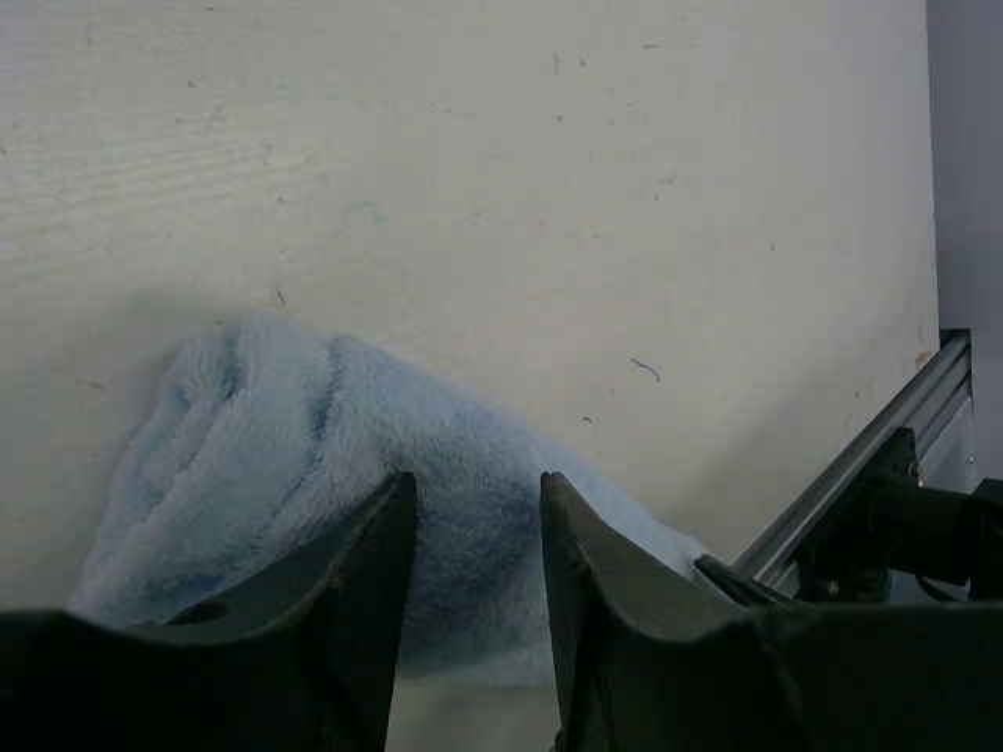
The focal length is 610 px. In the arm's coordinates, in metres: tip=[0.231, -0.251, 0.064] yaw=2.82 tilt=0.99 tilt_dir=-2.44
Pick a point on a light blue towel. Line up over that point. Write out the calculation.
Light blue towel: at (276, 426)
Going straight down, the gripper lands at: (468, 479)
Gap right in the image ≈ -0.042 m
Gap up in the image ≈ 0.015 m
Image right, in the arm's axes = (cos(yaw), sin(yaw)) = (cos(2.82), sin(2.82)) = (-0.949, 0.316)
Image up, in the arm's axes = (-sin(yaw), cos(yaw)) = (-0.316, -0.949)
Move = gap right × image right + gap up × image up = -0.042 × (-0.949, 0.316) + 0.015 × (-0.316, -0.949) = (0.035, -0.028) m
New position = tip + move = (0.231, -0.251) + (0.035, -0.028) = (0.266, -0.279) m
Length of the move = √(0.035² + (-0.028)²) = 0.045 m
Already lined up (within 0.02 m)? 0.045 ≥ 0.02, so no
